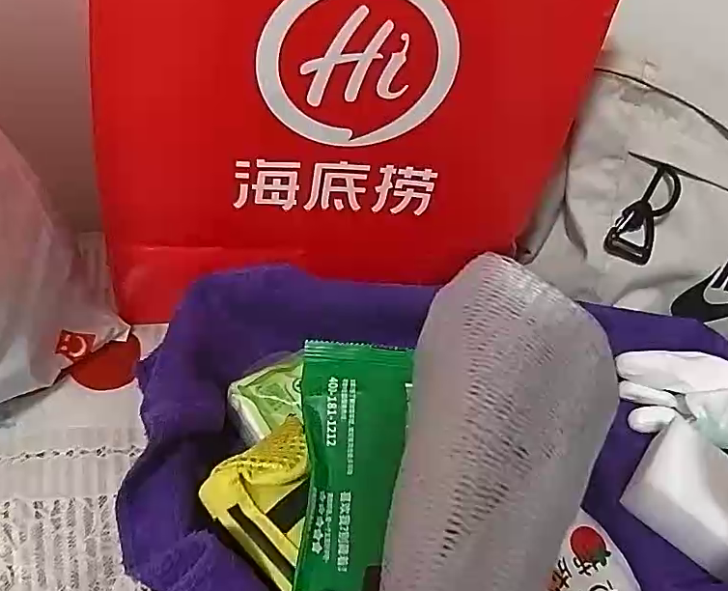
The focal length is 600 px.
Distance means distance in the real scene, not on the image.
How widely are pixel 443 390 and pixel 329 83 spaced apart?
19.2 cm

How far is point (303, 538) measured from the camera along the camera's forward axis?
0.636ft

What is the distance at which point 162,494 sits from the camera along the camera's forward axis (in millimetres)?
201

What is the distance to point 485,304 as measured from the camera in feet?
0.323

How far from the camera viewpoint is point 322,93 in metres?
0.250

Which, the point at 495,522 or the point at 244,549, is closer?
the point at 495,522

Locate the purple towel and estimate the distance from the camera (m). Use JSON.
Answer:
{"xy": [201, 585], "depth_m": 0.169}

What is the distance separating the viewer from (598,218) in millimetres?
345

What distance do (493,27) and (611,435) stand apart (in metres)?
0.228

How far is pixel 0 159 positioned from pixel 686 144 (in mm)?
371

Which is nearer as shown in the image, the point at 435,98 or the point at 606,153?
the point at 435,98

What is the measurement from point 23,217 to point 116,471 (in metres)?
0.126

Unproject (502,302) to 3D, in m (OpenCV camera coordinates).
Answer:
(0.023, 0.001, 0.098)

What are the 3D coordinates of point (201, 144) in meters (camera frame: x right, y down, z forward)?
(-0.073, -0.071, 0.257)

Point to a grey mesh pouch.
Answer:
[481, 460]

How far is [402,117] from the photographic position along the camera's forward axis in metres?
0.264

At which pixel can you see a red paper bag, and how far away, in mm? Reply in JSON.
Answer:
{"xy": [355, 83], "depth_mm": 249}

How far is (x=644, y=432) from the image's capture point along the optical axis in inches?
12.55

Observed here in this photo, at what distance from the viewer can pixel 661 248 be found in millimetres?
343

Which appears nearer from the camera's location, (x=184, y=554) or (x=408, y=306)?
(x=184, y=554)
